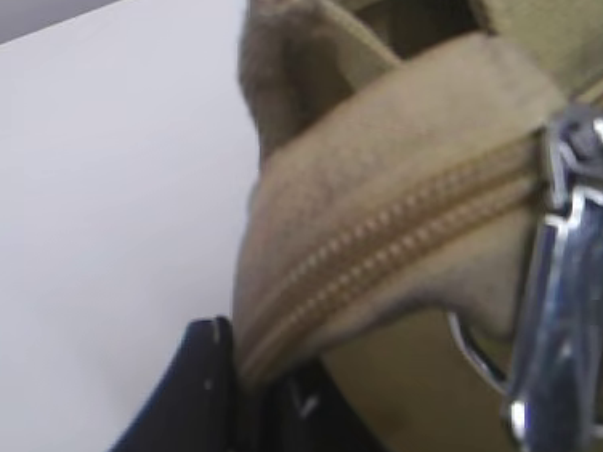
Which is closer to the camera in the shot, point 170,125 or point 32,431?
point 32,431

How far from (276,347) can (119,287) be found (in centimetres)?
22.0

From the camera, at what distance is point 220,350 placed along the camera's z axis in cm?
10.6

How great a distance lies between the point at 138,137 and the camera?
0.36m

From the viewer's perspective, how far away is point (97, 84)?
0.39 metres

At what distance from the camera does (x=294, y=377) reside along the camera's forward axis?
0.324 feet

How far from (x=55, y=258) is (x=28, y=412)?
0.219 ft

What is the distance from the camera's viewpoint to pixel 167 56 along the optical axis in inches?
16.04

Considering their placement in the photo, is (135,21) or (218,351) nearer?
(218,351)

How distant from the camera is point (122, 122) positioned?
369 mm

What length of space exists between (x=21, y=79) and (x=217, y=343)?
0.32 meters

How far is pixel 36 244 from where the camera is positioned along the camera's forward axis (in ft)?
1.04

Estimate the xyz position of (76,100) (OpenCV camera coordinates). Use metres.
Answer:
(-0.111, -0.062, 0.377)

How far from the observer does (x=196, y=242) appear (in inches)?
12.78

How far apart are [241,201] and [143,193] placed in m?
0.04

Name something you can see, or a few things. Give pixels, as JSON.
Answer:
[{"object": "slider", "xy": [573, 278]}]

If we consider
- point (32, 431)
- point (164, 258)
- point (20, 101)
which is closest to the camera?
point (32, 431)

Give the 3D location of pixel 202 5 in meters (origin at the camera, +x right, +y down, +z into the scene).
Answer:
(-0.056, -0.126, 0.442)
